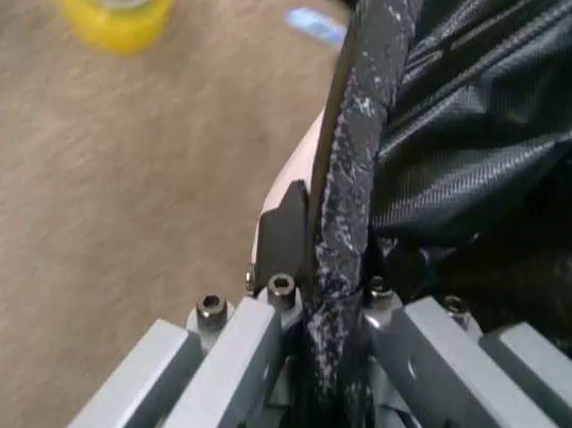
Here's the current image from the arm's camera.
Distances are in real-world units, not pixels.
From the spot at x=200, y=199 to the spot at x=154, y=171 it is 5.6 centimeters.
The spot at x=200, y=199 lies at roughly 40.2 centimeters from the camera.
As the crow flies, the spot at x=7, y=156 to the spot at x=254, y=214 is 25.5 centimeters.
